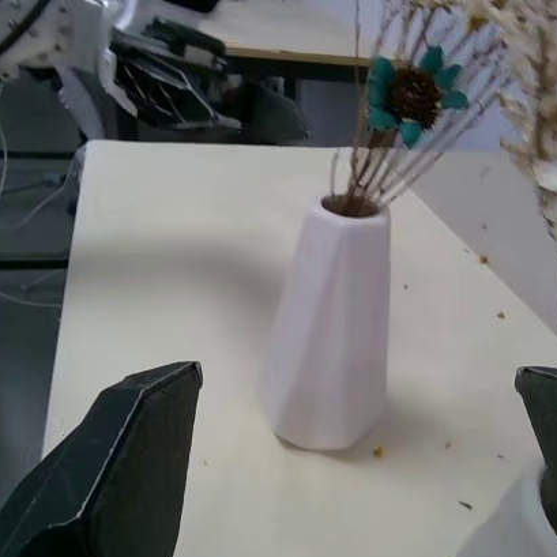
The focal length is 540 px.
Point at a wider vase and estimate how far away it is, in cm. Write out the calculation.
Pixel: (323, 380)
Opposite edges: (276, 324), (387, 328)
Size in the image = √((387 − 276)² + (328 − 324)²) = 111 px
Real size ≈ 6.3 cm
Depth = focal length × real size / size in the image = 540 × 6.3 / 111 = 30.6 cm
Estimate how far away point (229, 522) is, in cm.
29.3
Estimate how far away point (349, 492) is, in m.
0.32
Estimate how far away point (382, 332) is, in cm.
29.7
